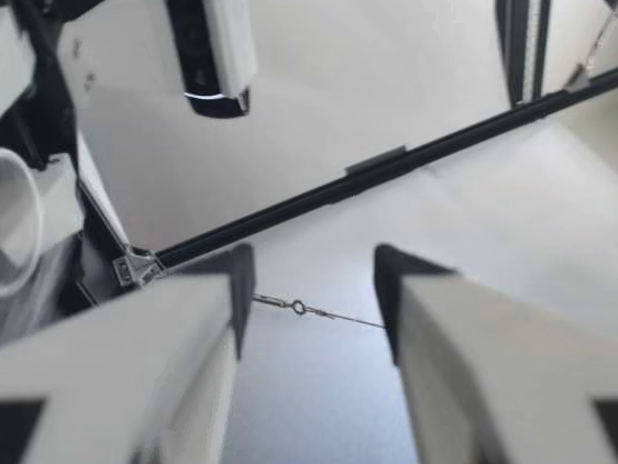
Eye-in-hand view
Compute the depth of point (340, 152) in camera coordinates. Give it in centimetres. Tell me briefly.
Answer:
The range from the camera to point (340, 152) is 81.2 cm.
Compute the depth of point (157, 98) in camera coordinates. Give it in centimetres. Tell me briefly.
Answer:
The range from the camera to point (157, 98) is 76.8 cm.
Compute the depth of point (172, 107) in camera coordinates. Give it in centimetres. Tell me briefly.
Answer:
The range from the camera to point (172, 107) is 77.3 cm.
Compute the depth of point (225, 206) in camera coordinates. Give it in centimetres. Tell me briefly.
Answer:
The range from the camera to point (225, 206) is 80.5 cm.
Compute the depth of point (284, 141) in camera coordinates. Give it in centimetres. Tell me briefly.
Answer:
The range from the camera to point (284, 141) is 80.0 cm.
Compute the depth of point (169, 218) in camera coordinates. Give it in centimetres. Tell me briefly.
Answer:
The range from the camera to point (169, 218) is 79.9 cm.
